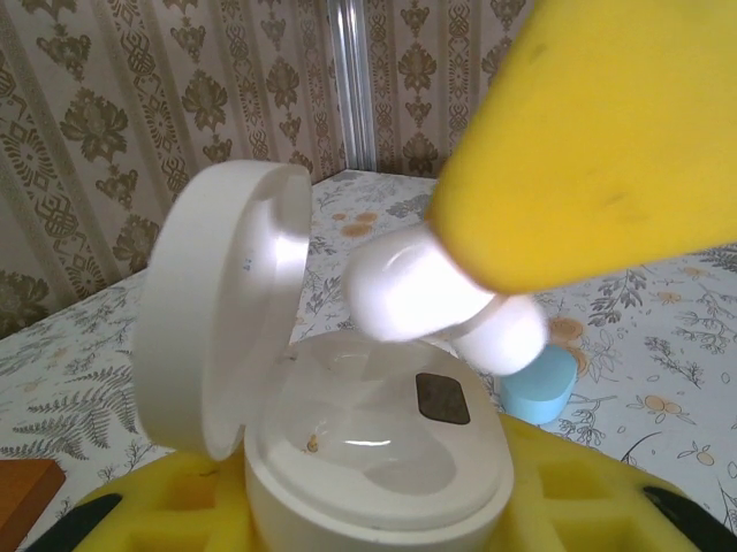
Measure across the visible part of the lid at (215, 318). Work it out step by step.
Actual size ≈ 3.7 cm
Edge pixels: (187, 450), (250, 161)
Size in the image = sqrt((250 - 187)^2 + (450 - 161)^2) = 296 px
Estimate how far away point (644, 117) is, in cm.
3.6
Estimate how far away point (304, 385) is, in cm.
7.0
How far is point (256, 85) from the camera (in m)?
0.62
